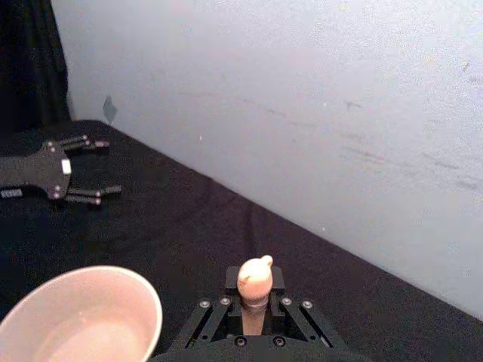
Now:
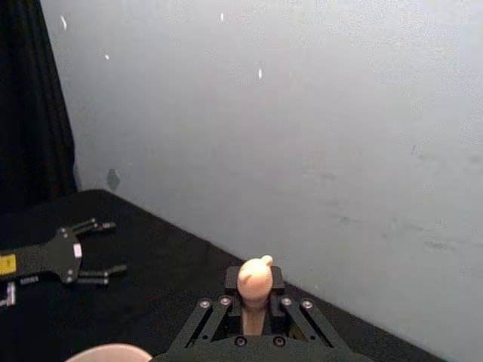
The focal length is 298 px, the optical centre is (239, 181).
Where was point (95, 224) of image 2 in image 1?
[87, 141]
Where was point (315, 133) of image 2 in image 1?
[346, 52]
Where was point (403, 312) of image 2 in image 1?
[416, 258]
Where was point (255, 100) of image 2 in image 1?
[278, 10]
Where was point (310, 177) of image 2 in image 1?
[333, 105]
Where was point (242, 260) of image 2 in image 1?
[245, 198]
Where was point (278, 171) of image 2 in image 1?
[296, 98]
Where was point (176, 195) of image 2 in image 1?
[177, 126]
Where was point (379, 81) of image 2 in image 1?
out of view
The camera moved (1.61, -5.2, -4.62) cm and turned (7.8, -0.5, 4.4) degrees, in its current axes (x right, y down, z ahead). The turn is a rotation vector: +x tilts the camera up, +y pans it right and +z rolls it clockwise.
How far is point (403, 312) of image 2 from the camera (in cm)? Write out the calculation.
In image 1: (416, 258)
Lens distortion: small
With the camera's turn undone = (416, 258) rotated by (-7.8, 0.5, -4.4) degrees = (435, 289)
Parallax in x = 435 - 403 = 32 px
Pixels from centre = 435 - 239 = 196 px
Depth = (focal length * move right - pixels from centre * move ahead) / parallax = (298 * 1.61 - 196 * (-4.62)) / 32 = (479.78 - (-905.52)) / 32 = 1385.3 / 32 = 43.3 cm
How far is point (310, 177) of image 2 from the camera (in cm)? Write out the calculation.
In image 1: (333, 105)
Lens distortion: small
With the camera's turn undone = (333, 105) rotated by (-7.8, 0.5, -4.4) degrees = (329, 140)
Parallax in y = 140 - 177 = -37 px
Pixels from centre = 140 - 181 = -41 px
Depth = (focal length * move down - pixels from centre * move ahead) / parallax = (298 * (-5.2) - (-41) * (-4.62)) / (-37) = (-1549.6 - 189.42) / (-37) = -1739.02 / (-37) = 47.0 cm
